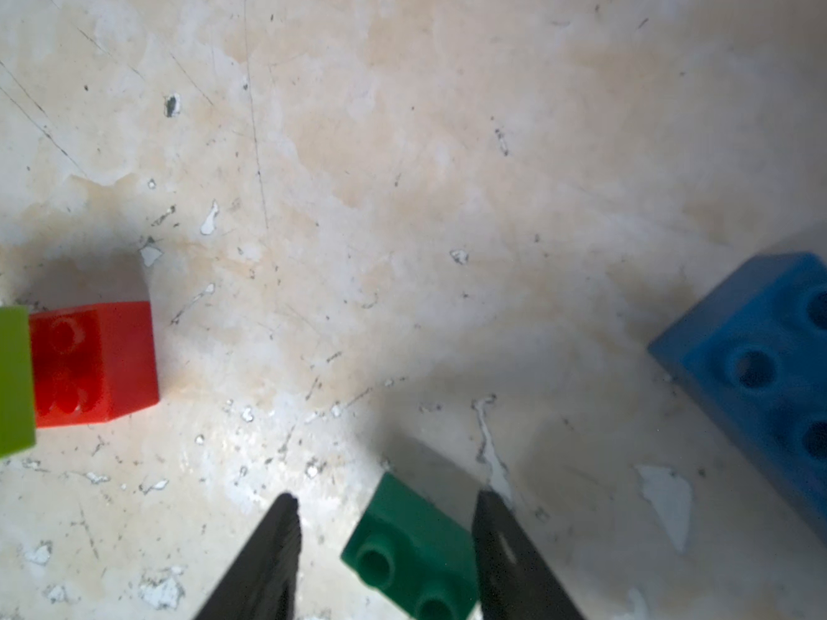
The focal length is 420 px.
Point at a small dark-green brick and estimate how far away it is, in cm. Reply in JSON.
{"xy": [410, 568], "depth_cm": 9.5}
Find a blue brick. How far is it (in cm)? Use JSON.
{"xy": [824, 405], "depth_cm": 8.0}
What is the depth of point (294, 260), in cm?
12.5
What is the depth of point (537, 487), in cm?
10.9
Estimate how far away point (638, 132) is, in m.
0.106
